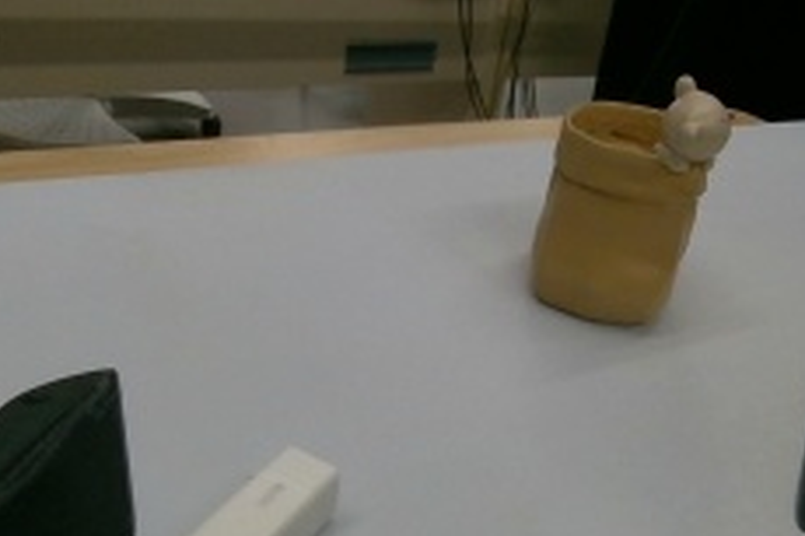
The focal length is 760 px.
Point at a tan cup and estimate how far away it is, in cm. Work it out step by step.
Pixel: (614, 229)
Opposite edges: (548, 197), (688, 230)
Size in the image = √((688 − 548)² + (230 − 197)²) = 144 px
True size ≈ 6.0 cm
Distance from the camera = focal length × true size / size in the image = 760 × 6.0 / 144 = 31.7 cm
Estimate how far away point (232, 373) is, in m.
0.288
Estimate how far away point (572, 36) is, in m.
1.684
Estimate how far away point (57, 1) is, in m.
1.260
